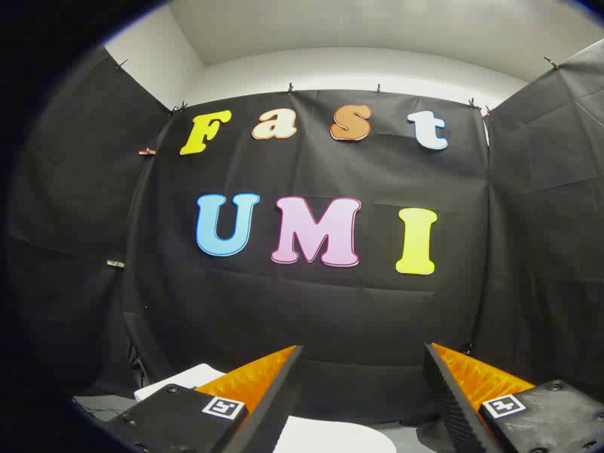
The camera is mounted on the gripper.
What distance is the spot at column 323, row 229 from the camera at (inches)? 40.4 inches
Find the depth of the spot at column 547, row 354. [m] 0.353 metres
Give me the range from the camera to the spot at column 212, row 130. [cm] 128.9 centimetres
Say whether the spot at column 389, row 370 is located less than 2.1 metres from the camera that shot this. Yes
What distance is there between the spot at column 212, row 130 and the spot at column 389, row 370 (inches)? 67.6 inches
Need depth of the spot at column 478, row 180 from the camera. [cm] 89.8 centimetres
